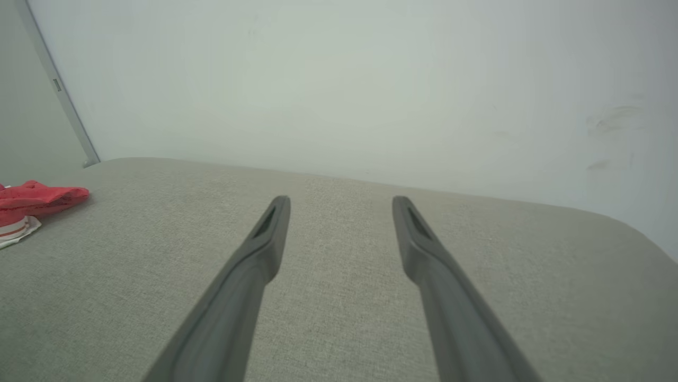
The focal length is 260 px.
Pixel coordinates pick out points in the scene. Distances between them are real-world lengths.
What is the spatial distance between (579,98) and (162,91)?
0.960 meters

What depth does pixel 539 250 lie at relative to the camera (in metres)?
0.320

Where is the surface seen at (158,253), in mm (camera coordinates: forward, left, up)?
(311, 219, -80)

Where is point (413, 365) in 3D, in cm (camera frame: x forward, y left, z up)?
(20.6, -6.2, -14.5)

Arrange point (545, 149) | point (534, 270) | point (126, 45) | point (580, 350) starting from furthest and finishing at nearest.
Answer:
point (126, 45)
point (545, 149)
point (534, 270)
point (580, 350)

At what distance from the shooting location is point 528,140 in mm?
519

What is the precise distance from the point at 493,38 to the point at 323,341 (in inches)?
21.67

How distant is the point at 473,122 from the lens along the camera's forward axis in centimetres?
53.1

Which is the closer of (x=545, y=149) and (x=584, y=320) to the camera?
(x=584, y=320)

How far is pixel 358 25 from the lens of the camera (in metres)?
0.500

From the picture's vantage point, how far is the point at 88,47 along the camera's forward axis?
0.688 m

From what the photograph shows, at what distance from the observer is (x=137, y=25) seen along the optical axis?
618mm

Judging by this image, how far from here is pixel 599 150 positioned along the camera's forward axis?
19.33 inches

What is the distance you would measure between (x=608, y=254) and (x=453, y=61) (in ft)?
1.288

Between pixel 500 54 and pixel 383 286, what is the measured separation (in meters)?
0.472

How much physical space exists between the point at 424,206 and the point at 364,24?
367mm

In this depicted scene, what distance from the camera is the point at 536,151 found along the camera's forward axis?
20.66 inches

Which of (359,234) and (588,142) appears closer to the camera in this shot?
(359,234)

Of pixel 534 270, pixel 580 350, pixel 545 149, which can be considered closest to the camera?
pixel 580 350

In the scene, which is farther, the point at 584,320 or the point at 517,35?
the point at 517,35

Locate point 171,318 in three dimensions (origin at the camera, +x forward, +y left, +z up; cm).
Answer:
(24.2, 16.0, -12.5)

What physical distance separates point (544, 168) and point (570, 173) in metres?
0.052

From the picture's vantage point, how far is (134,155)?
84.6cm
